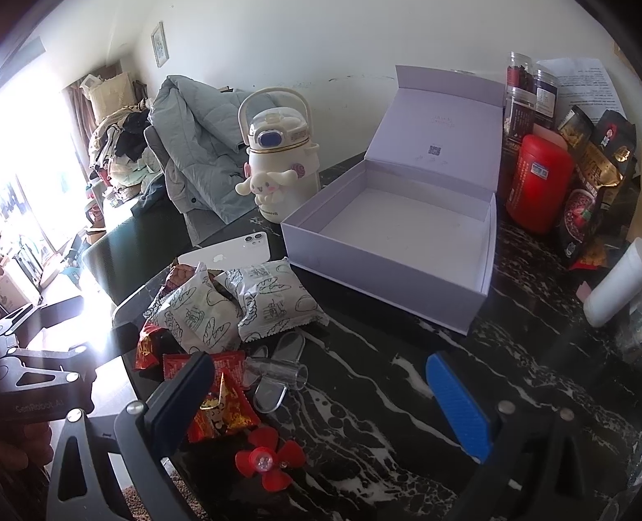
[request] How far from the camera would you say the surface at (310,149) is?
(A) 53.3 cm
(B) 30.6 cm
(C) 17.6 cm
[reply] (B)
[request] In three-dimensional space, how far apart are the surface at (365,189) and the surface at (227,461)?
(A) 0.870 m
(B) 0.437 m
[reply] (B)
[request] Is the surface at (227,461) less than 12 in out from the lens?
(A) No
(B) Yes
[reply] (B)
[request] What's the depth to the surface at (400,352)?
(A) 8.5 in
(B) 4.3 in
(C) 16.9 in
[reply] (A)
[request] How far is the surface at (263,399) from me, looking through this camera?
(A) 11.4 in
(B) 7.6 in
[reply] (B)
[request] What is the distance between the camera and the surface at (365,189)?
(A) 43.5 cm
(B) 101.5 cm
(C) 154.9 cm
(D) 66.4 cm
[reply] (A)
